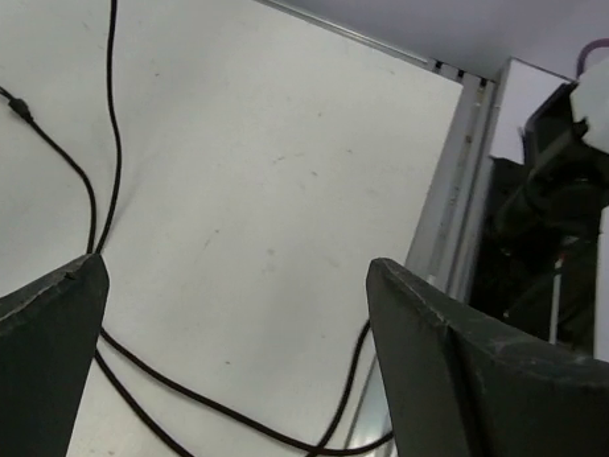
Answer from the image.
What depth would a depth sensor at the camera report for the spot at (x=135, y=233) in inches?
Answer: About 16.1 inches.
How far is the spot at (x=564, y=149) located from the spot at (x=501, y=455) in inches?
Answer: About 13.5 inches.
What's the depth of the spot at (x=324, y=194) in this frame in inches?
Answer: About 18.9 inches.
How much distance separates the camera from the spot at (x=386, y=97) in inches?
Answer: About 23.0 inches.
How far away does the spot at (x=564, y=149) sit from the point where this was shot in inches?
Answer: About 14.6 inches.
